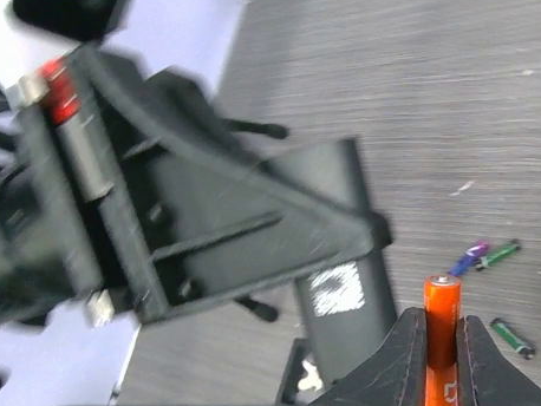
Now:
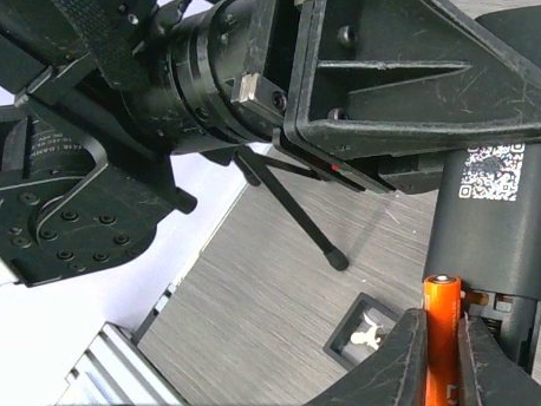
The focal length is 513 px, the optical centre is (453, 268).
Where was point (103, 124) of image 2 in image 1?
moved
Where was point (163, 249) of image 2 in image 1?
[96, 352]
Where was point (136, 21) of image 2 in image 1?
moved
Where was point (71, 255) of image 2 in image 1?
moved
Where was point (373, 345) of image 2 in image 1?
[320, 386]
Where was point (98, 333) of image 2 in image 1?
out of view
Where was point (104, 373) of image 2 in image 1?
out of view
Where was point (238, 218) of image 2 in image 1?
hidden
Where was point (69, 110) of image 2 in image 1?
moved
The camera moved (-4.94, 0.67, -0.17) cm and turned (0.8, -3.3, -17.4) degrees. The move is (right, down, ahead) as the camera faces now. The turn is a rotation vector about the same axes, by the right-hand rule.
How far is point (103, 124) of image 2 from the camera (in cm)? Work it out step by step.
Match in image 1: it moved, so can't triangulate
Depth by eye: about 21.7 cm
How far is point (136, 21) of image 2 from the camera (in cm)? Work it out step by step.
Match in image 1: it moved, so can't triangulate
Depth by eye: about 19.4 cm
